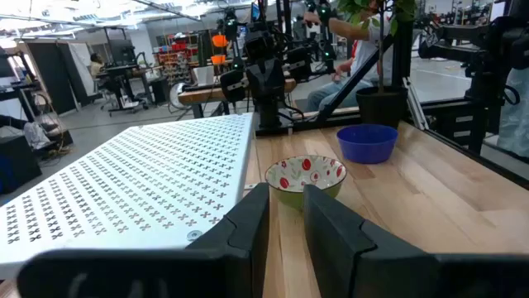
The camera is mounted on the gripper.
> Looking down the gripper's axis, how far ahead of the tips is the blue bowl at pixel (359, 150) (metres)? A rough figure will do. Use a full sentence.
The approach-axis offset between the TCP and the blue bowl at pixel (359, 150) is 0.36 metres.
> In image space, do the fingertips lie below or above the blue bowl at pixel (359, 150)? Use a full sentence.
In the image, the fingertips are below the blue bowl at pixel (359, 150).
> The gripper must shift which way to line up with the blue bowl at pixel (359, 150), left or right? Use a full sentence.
To bring the tool in line with the blue bowl at pixel (359, 150), nudge it right.
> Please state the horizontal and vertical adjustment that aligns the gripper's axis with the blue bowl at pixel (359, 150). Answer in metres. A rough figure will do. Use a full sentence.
Move the gripper 0.15 metres to the right and 0.11 metres down.
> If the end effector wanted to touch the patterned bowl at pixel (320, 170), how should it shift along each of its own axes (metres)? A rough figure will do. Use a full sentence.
Go 0.07 metres to the right, 0.12 metres down and 0.29 metres forward.
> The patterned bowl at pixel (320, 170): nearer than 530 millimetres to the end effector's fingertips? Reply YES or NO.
YES
